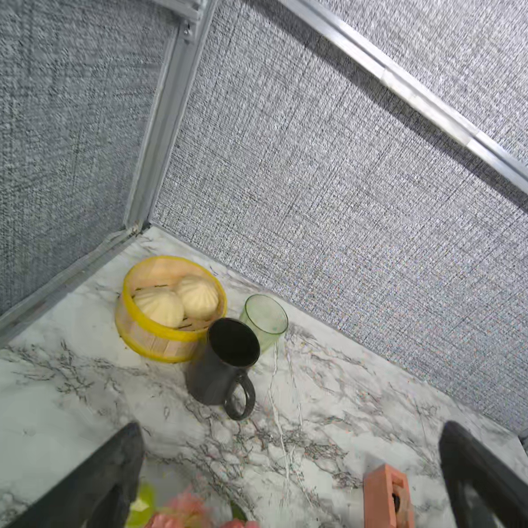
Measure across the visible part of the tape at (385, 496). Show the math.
True span: about 6.9 cm
Edges: (363, 496), (410, 495)
Span in pixels = sqrt((410 - 363)^2 + (496 - 495)^2) = 47 px
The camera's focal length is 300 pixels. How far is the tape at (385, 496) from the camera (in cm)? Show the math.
Depth = focal length * true span / span in pixels = 300 * 6.9 / 47 = 44.0 cm
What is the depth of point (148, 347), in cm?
42.3
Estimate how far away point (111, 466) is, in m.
0.077
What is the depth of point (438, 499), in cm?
53.0
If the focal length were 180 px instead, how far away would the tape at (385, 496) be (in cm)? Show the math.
Depth = focal length * true span / span in pixels = 180 * 6.9 / 47 = 26.4 cm
